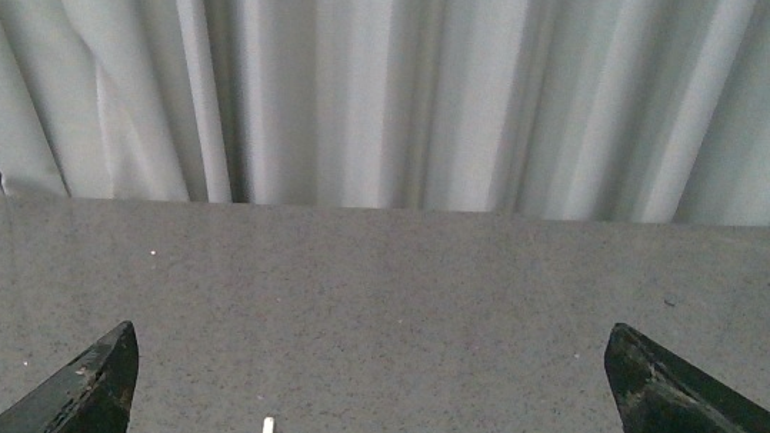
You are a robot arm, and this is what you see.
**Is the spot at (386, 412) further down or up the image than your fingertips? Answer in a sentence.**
In the image, the spot at (386, 412) appears further down.

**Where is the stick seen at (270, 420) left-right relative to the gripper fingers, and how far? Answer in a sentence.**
In the left-right direction, the stick seen at (270, 420) is displaced from the claw by 0.040 m left.

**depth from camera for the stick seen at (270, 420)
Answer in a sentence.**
The z-distance from the camera to the stick seen at (270, 420) is 0.417 m.

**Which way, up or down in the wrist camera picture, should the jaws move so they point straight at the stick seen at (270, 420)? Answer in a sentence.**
For pointing at the stick seen at (270, 420), the required shift in the wrist image is down.

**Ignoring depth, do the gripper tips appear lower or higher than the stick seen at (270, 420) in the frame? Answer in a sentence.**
The gripper tips are higher in the frame.

